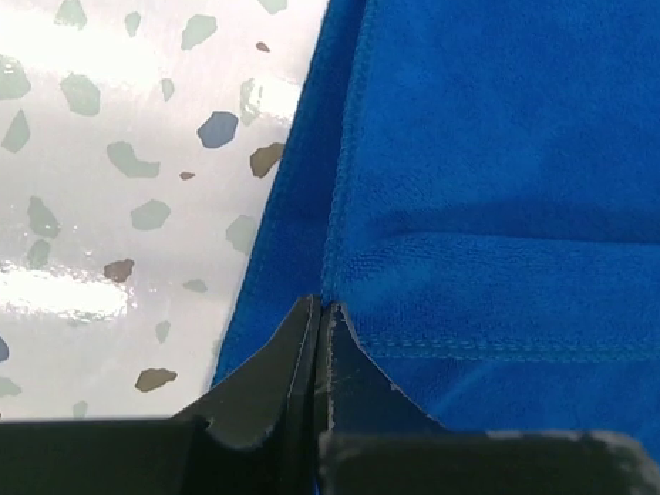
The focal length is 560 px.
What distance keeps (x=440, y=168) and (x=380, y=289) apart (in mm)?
49

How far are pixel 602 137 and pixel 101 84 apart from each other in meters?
0.187

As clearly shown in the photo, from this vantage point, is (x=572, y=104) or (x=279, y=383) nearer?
(x=279, y=383)

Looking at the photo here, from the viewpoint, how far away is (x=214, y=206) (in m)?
0.212

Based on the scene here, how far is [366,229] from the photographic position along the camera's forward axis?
195mm

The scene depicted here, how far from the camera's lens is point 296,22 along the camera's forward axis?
0.205m

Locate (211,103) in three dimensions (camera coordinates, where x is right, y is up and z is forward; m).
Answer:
(-0.044, 0.054, 0.205)

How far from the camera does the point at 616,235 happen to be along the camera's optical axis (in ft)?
0.708

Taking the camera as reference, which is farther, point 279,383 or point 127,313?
point 127,313

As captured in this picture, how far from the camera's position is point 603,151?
0.683 feet

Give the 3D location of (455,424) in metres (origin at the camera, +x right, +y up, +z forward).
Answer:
(0.053, -0.074, 0.233)

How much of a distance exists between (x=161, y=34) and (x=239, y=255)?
86 millimetres

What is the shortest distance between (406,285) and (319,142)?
0.062 meters

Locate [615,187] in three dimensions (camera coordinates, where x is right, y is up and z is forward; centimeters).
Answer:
(11.2, 2.4, 21.2)

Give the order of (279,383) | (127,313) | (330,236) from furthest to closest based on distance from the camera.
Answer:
(127,313) > (330,236) > (279,383)

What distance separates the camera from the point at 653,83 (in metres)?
0.207

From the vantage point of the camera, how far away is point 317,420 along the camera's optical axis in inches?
3.09

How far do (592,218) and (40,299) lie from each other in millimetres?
210

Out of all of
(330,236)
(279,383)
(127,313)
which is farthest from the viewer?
(127,313)

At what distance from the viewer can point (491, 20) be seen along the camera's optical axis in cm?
19.8

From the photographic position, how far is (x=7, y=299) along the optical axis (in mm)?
204

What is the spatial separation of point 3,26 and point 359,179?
0.433 ft

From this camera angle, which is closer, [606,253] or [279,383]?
[279,383]
